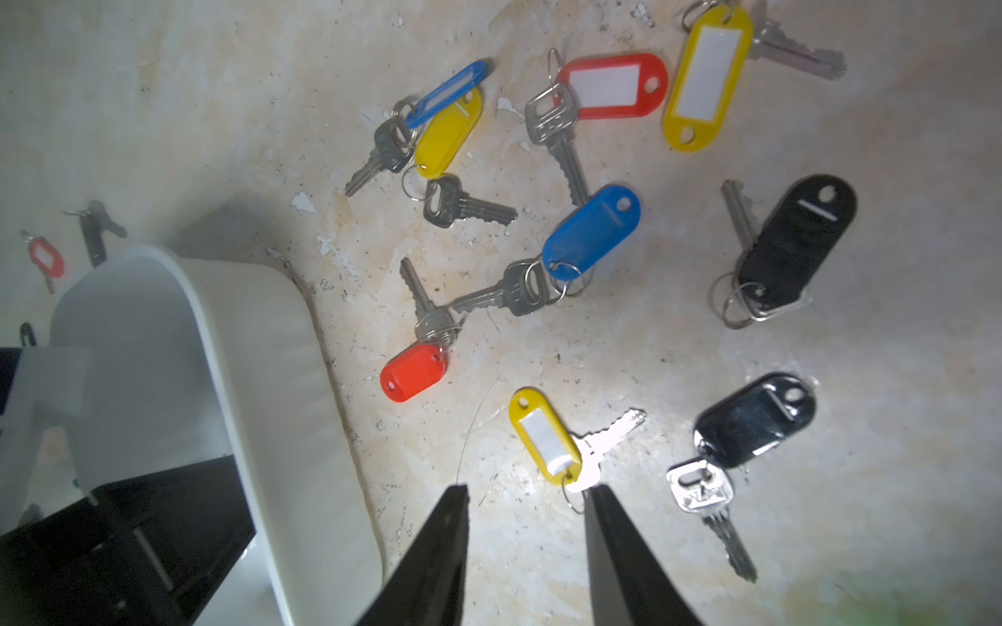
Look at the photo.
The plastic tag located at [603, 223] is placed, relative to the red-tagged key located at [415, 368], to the right in this shot.
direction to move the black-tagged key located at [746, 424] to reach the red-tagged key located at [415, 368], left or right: left
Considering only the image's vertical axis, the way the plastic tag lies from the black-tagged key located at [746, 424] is up.
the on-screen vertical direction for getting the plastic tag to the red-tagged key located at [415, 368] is down
